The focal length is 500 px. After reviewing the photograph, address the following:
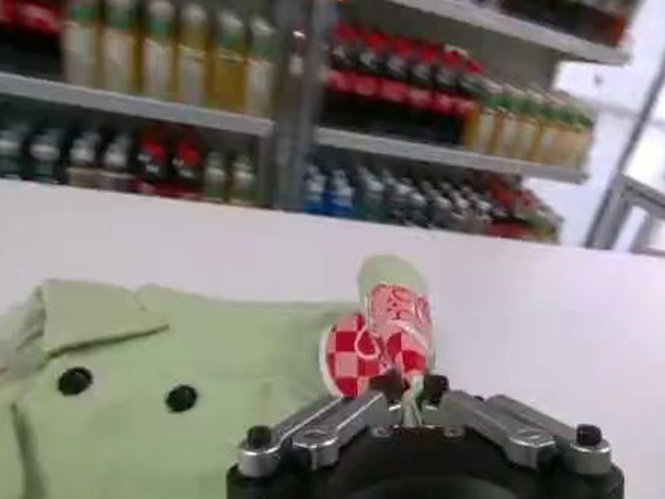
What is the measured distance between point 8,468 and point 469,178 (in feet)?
5.121

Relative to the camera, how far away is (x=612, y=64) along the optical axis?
139.2 cm

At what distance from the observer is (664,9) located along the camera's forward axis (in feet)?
6.429

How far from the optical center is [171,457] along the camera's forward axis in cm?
24.8

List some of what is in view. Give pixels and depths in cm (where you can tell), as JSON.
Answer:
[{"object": "shirt", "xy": [121, 413], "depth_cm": 26.8}, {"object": "folded-over red-and-white graphic", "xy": [380, 338]}]

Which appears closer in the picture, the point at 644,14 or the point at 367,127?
the point at 367,127

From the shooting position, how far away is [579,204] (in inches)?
92.58

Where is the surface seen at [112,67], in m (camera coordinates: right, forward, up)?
(-0.464, 1.107, 0.387)

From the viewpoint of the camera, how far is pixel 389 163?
5.129ft

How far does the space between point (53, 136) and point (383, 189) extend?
32.31 inches

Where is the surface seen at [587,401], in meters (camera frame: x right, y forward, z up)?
(0.197, 0.364, -0.118)

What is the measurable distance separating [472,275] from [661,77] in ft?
3.934

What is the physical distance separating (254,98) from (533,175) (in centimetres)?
83.5

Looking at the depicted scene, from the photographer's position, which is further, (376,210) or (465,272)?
(376,210)

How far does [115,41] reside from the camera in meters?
1.088

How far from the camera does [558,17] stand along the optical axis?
1.326m

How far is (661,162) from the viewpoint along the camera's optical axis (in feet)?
7.704

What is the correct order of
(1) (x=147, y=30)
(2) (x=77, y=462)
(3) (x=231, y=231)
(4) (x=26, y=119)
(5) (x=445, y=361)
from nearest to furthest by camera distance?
1. (2) (x=77, y=462)
2. (5) (x=445, y=361)
3. (3) (x=231, y=231)
4. (1) (x=147, y=30)
5. (4) (x=26, y=119)
